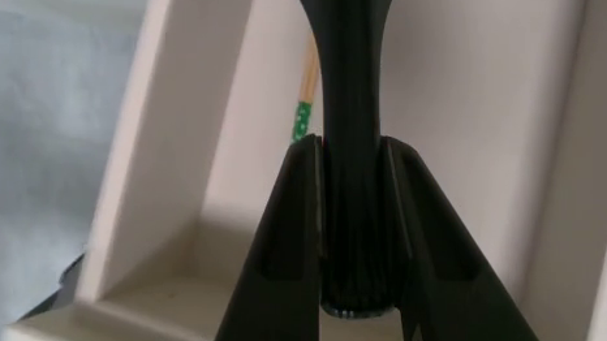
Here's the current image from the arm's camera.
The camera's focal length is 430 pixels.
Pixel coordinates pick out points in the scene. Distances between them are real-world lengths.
From point (451, 4), how far is point (568, 54)?
Answer:
12.0 centimetres.
Which of point (585, 306) and point (568, 54) is the camera farther from?
Answer:
Point (568, 54).
Quick one: depth of point (430, 3)?
Answer:
41.2 centimetres.
